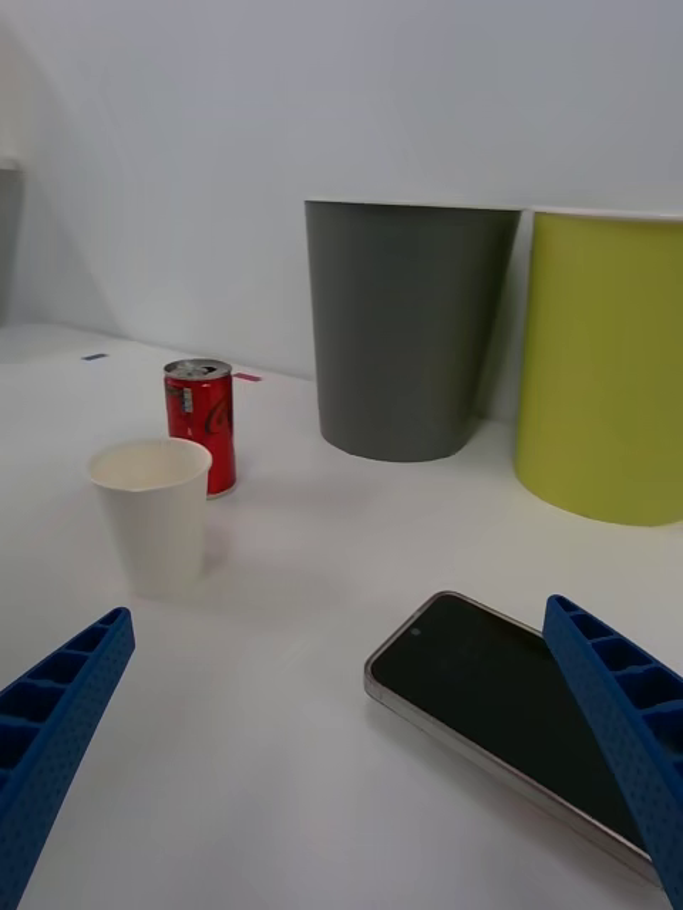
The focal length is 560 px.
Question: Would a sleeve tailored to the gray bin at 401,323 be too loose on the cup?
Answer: yes

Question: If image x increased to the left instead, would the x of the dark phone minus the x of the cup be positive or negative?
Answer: negative

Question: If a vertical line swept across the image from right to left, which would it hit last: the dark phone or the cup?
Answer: the cup

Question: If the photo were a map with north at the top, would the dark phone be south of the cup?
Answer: yes

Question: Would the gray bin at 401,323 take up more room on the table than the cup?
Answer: yes

